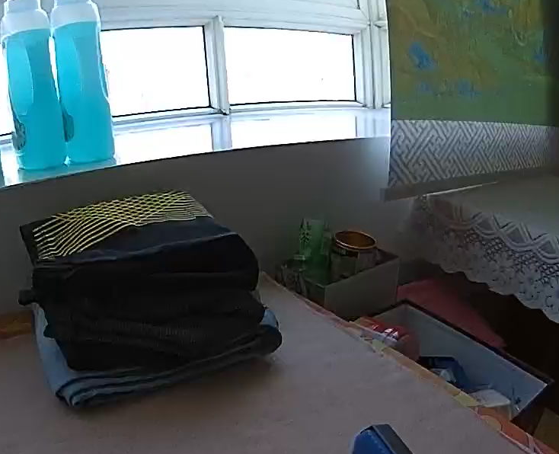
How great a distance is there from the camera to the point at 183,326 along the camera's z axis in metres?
0.429

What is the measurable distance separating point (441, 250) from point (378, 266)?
10.32 inches

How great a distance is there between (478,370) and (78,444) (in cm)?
57.6

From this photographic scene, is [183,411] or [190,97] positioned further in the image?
[190,97]

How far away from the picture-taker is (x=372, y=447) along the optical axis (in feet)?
0.328

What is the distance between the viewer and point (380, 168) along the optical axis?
91.2 centimetres

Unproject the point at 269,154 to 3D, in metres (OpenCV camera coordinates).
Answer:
(-0.013, -0.117, 0.757)

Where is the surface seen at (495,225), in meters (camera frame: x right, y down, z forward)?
(0.426, -0.015, 0.851)

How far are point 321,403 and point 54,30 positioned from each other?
62.8 centimetres

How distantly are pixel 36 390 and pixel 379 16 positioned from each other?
1.884 metres

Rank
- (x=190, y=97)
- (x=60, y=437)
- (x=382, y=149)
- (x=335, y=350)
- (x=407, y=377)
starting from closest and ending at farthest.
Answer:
(x=60, y=437) < (x=407, y=377) < (x=335, y=350) < (x=382, y=149) < (x=190, y=97)

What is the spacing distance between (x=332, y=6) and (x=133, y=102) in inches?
35.17

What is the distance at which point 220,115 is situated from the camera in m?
1.549

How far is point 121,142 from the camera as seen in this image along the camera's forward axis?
2.885 ft

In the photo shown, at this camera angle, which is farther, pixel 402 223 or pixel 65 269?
pixel 402 223

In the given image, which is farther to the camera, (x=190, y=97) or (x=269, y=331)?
(x=190, y=97)

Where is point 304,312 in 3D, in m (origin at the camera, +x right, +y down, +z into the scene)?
(0.034, 0.110, 0.609)

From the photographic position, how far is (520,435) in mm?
378

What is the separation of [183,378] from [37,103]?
465mm

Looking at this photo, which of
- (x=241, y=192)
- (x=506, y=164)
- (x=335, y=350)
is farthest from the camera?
(x=506, y=164)

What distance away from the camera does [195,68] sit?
150.0 centimetres

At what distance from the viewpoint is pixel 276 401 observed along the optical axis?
0.425m

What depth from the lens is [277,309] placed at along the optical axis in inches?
24.05
